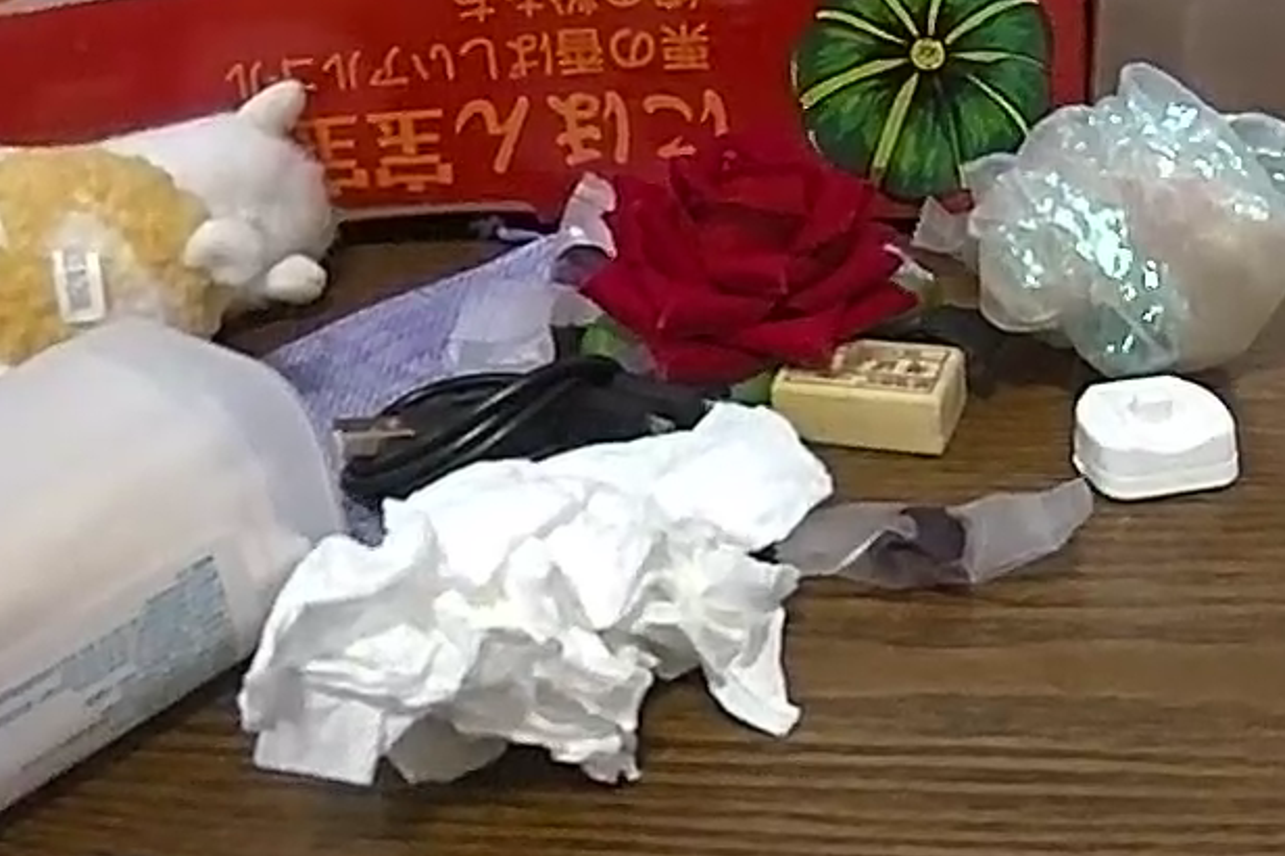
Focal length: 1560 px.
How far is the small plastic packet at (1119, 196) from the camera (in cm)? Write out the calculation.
Real size ~ 5.5 cm
Edges: (1042, 121), (1258, 333)
Size in pixels = sqrt((1258 - 1042)**2 + (333 - 121)**2) = 303 px
Depth = focal length * real size / size in pixels = 1560 * 5.5 / 303 = 28.3 cm
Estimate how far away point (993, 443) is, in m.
0.273
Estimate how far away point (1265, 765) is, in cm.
19.4
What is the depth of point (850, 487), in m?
0.264
